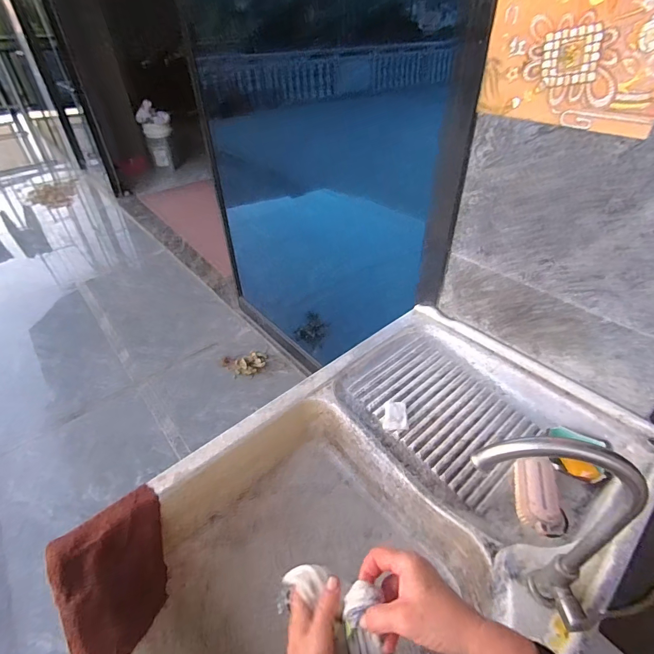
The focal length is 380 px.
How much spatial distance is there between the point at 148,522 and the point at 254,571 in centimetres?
22.8

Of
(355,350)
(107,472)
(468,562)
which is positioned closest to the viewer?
(468,562)

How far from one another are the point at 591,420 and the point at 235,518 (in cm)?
70.2

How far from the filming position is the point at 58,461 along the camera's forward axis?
142.9cm

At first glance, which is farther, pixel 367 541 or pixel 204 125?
pixel 204 125

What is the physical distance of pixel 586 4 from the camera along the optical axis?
1.655ft

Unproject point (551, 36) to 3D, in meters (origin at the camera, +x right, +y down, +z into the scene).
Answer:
(0.325, -0.420, 0.546)

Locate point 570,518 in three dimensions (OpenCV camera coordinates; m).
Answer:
(0.414, 0.327, 0.642)

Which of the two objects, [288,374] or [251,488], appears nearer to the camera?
[251,488]

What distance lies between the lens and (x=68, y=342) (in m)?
1.895

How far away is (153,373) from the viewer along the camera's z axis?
5.751 feet

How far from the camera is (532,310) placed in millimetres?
748

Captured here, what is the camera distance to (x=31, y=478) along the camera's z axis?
53.89 inches

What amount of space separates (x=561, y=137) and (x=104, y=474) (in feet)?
5.494

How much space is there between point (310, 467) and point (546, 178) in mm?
699

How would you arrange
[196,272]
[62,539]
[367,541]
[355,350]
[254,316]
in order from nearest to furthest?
[62,539] < [367,541] < [355,350] < [254,316] < [196,272]

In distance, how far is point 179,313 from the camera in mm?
2075

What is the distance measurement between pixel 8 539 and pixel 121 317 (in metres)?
1.115

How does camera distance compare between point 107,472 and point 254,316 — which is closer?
point 107,472

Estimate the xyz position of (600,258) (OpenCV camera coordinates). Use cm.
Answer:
(45.3, -11.4, 62.5)

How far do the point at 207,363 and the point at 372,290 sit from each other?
0.963m

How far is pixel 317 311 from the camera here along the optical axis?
2.056 meters

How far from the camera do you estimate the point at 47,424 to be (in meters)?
1.535
